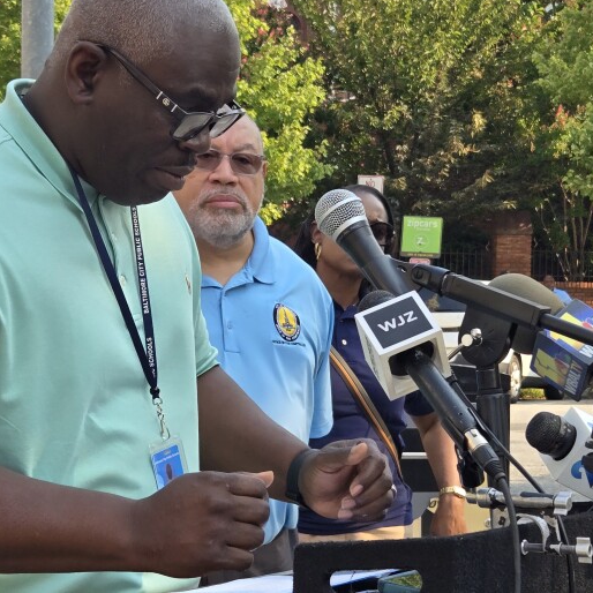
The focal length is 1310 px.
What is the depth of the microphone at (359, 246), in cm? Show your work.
Edges: (327, 193), (390, 299)
Actual size across the view ≈ 28.1 cm
Size in pixels = sqrt((390 - 327)^2 + (299 - 193)^2) = 123 px
Depth = focal length * actual size / size in pixels = 1310 * 28.1 / 123 = 299.3 cm
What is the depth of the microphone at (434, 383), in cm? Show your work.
Edges: (399, 295), (495, 485)
Actual size across the view ≈ 39.3 cm
Size in pixels = sqrt((495 - 399)^2 + (485 - 295)^2) = 213 px
Depth = focal length * actual size / size in pixels = 1310 * 39.3 / 213 = 241.7 cm
